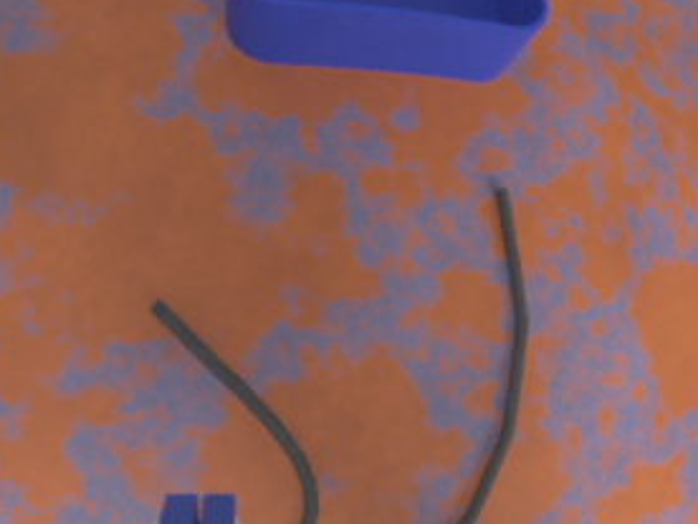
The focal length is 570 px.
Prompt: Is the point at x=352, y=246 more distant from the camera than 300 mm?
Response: no

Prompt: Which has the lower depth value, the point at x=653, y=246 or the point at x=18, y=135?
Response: the point at x=18, y=135

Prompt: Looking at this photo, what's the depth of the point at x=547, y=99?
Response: ~261 mm

